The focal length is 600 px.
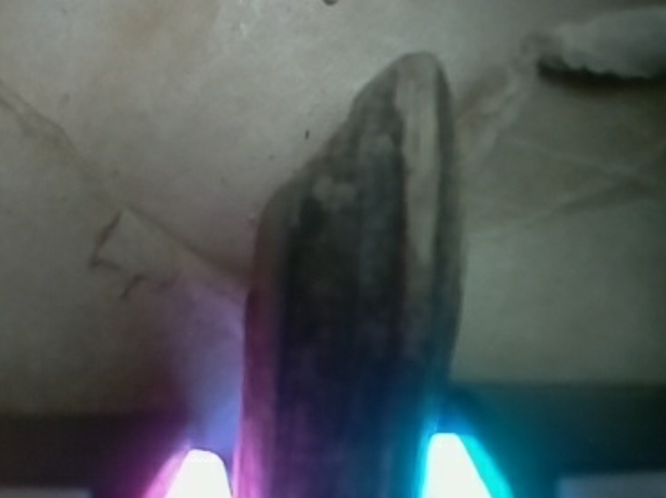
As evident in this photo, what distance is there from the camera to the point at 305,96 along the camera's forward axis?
0.060 metres

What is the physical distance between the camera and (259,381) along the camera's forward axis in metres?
0.060

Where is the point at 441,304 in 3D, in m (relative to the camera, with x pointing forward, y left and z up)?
(0.059, -0.011, -0.005)

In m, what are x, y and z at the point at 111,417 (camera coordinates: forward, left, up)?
(0.060, 0.023, -0.017)

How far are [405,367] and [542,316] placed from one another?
16 mm

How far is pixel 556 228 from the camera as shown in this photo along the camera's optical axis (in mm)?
62

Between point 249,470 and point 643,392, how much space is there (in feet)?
0.138

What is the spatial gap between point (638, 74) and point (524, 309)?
0.087 feet

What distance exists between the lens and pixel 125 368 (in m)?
0.061

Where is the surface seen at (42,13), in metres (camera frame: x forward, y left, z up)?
(0.056, 0.029, 0.023)

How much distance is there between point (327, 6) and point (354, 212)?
0.069 ft

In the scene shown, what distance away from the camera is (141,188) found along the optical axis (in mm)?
59

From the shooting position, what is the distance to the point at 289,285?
5.8cm

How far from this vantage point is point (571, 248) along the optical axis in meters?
0.062

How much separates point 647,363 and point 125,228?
0.185ft

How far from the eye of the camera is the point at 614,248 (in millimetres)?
62

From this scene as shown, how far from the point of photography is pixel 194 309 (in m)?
0.061
